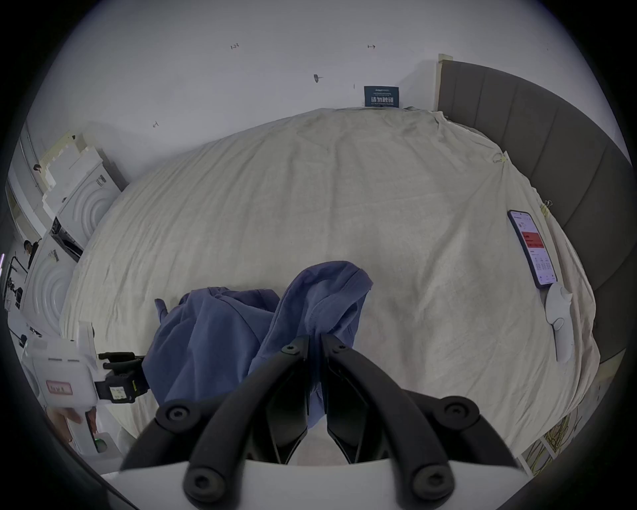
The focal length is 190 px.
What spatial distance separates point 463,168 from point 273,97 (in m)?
0.881

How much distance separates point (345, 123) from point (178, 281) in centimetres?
67.4

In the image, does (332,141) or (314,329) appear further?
(332,141)

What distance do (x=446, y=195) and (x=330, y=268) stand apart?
0.293 meters

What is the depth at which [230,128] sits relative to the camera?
806 millimetres

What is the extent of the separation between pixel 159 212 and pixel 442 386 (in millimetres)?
719

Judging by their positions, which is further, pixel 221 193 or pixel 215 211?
pixel 221 193

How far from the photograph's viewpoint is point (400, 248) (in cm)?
24.7

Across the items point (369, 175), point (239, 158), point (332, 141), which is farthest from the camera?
point (239, 158)

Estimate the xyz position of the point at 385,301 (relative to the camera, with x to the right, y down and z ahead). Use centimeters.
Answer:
(7.9, 5.5, 21.2)

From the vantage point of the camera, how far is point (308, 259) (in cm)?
26.0

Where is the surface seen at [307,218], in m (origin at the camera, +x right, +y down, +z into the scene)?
(-0.018, -0.060, 0.302)

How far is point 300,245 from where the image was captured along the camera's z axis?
0.275 meters

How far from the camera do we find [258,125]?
80.9 cm

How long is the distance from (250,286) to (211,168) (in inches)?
19.33

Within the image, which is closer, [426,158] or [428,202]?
[428,202]

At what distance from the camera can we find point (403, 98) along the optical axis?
2.200 ft

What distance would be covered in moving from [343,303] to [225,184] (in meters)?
0.440

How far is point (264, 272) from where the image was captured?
25.8cm

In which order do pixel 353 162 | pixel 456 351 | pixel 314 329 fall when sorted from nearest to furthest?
pixel 314 329 → pixel 456 351 → pixel 353 162

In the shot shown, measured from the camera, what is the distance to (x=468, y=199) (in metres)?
0.271

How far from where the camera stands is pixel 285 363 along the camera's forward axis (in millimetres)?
74

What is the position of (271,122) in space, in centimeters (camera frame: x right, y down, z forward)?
(-22.7, -64.1, 74.6)
